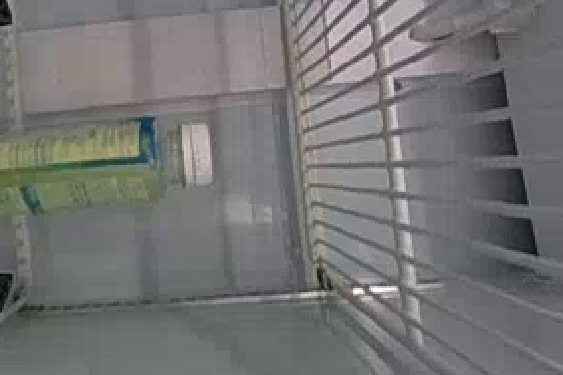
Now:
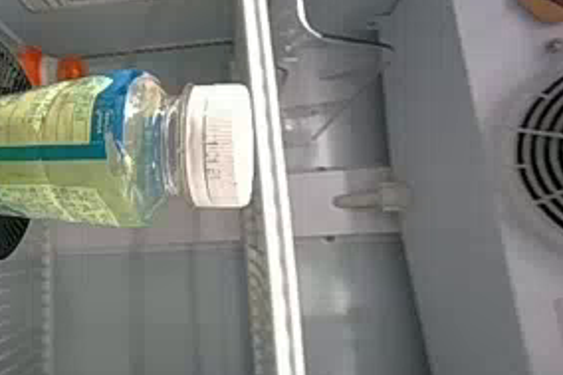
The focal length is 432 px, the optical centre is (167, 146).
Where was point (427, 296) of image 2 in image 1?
[548, 144]
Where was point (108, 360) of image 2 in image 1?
[106, 255]
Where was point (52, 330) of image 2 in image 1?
[27, 220]
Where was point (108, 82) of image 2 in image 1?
moved
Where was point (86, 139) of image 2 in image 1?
moved
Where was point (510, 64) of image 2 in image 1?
out of view
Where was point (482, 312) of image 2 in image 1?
out of view
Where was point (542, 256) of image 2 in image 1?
out of view
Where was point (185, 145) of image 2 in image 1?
moved
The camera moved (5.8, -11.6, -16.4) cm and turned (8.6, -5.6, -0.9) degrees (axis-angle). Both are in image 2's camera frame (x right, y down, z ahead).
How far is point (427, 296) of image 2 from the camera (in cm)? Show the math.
Same point in image 1: (548, 144)
Lens distortion: small
Corrected for the turn = (548, 144) rotated by (-8.6, 5.6, 0.9) degrees = (635, 220)
Shift in x = 635 − 427 = 208 px
Pixels from centre = 635 − 167 = 468 px
Depth = (focal length × move right − pixels from centre × move ahead) ÷ shift = (432 × 5.8 − 468 × (-16.4)) ÷ 208 = (2505.6 − (-7675.2)) ÷ 208 = 10180.8 ÷ 208 = 48.9 cm
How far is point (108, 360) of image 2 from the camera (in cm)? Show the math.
Same point in image 1: (106, 255)
Lens distortion: small
Corrected for the turn = (106, 255) rotated by (-8.6, 5.6, 0.9) degrees = (144, 325)
Shift in x = 144 − 108 = 36 px
Pixels from centre = 144 − 167 = -23 px
Depth = (focal length × move right − pixels from centre × move ahead) ÷ shift = (432 × 5.8 − (-23) × (-16.4)) ÷ 36 = (2505.6 − 377.2) ÷ 36 = 2128.4 ÷ 36 = 59.1 cm
